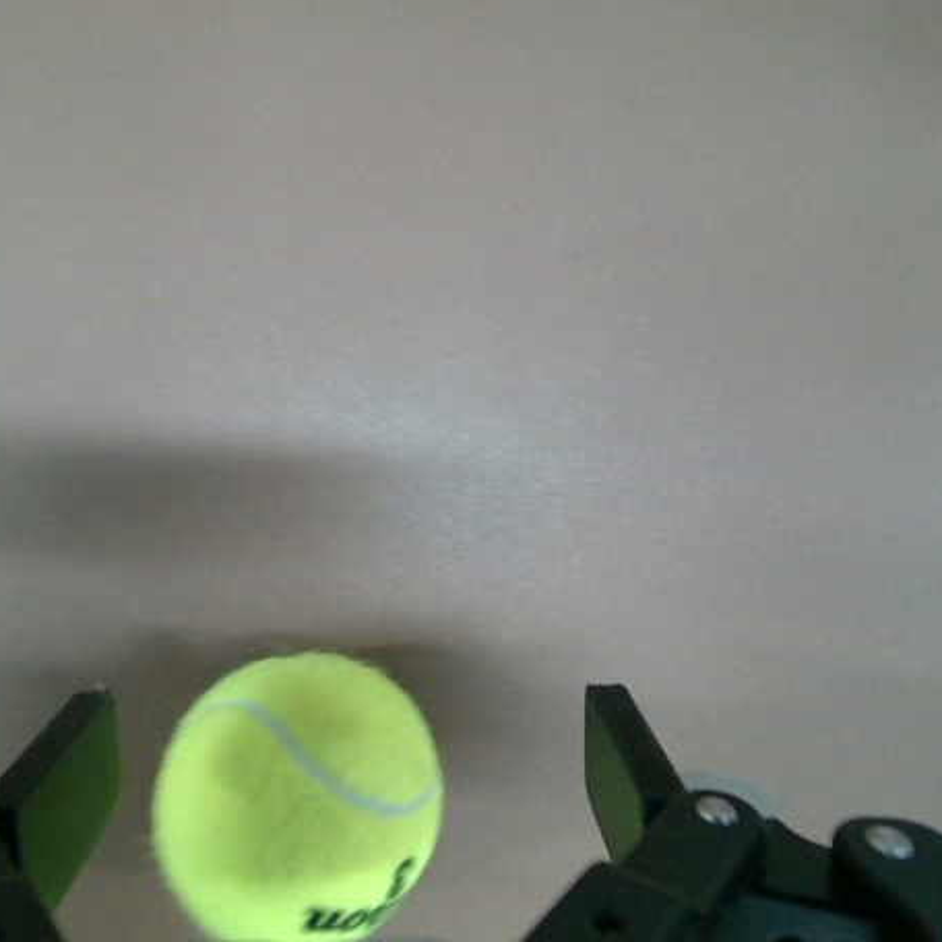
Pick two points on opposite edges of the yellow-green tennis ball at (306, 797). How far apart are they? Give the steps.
True size ≈ 6.4 cm
Endpoints: (153, 797), (441, 797)
Size in pixels = 441 - 153 = 288 px
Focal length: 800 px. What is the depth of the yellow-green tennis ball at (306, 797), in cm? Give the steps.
Depth = focal length × true size / size in pixels = 800 × 6.4 / 288 = 17.8 cm
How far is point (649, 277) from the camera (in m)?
0.235
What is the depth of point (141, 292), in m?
0.217
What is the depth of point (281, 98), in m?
0.225
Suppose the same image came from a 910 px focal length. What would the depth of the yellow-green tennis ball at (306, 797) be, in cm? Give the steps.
Depth = focal length × true size / size in pixels = 910 × 6.4 / 288 = 20.2 cm
